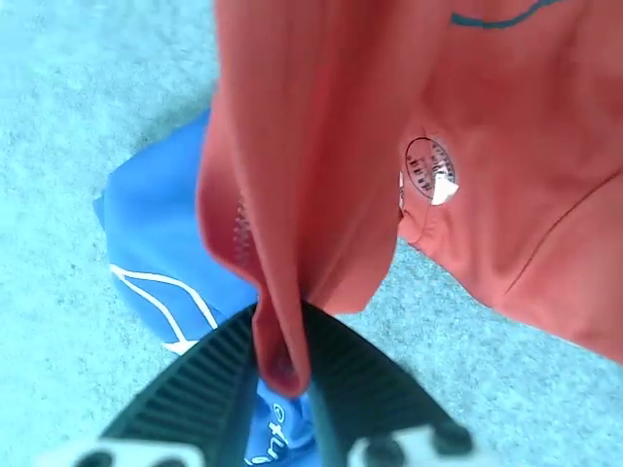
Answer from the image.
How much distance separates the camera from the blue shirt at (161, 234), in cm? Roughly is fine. 23 cm
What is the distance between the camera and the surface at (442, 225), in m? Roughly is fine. 0.23 m
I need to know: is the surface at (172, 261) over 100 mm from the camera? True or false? True
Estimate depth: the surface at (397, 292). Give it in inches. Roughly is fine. 10 in
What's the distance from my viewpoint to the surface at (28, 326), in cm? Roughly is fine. 38 cm
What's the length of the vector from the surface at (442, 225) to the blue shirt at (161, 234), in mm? 146 mm
